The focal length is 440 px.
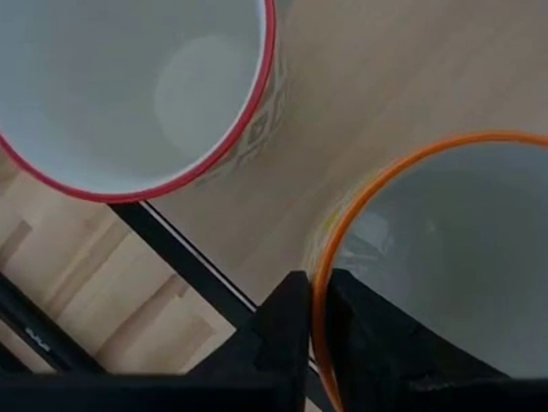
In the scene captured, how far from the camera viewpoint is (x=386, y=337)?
0.228ft

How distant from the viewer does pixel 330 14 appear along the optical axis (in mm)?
206

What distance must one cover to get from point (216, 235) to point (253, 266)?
0.99 inches

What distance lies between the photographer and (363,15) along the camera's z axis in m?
0.20

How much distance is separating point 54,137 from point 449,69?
0.17 m

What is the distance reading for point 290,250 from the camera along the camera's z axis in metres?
0.22

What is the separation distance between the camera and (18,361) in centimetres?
39.8

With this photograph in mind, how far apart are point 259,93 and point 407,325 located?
0.219 feet

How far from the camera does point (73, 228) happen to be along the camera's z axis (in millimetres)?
392

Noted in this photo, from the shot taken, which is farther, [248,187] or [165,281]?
[165,281]

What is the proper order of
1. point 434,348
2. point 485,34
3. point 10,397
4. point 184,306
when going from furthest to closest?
point 184,306 → point 485,34 → point 434,348 → point 10,397

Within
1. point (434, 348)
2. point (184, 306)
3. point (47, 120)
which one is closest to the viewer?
point (434, 348)

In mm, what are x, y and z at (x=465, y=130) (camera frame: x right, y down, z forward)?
(89, -35, 201)

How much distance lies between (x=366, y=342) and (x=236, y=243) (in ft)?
0.51

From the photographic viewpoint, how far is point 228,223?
223mm

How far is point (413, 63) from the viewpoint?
0.20 meters

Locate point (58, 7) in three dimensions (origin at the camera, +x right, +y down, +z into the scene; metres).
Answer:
(-0.063, -0.058, 0.130)

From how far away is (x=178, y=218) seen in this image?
227 mm

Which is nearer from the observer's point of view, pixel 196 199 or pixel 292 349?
pixel 292 349

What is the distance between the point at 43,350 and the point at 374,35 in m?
0.38

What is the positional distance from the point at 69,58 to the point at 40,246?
31.2cm

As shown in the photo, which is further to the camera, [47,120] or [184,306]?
[184,306]

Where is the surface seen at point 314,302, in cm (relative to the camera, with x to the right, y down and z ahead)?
(0.9, 2.2, 9.8)
